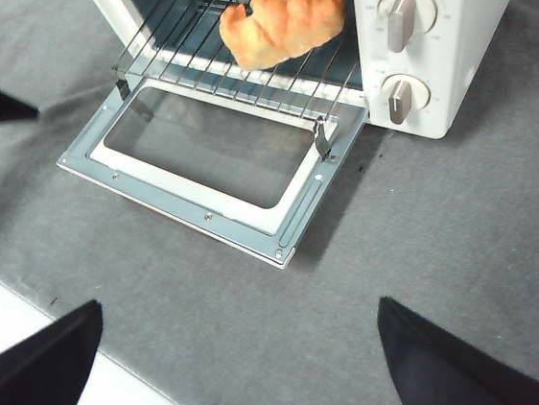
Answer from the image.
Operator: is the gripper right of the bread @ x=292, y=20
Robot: No
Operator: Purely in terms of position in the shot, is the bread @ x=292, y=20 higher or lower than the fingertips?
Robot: Higher
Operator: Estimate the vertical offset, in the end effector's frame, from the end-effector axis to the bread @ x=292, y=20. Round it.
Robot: Up 9 centimetres
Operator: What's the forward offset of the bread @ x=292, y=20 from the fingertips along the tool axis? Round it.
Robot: 27 centimetres
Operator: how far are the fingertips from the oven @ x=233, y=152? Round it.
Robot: 35 centimetres
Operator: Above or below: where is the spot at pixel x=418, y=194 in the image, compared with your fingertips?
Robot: Above
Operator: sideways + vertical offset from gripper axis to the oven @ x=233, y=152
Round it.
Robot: Left 1 centimetre / down 4 centimetres
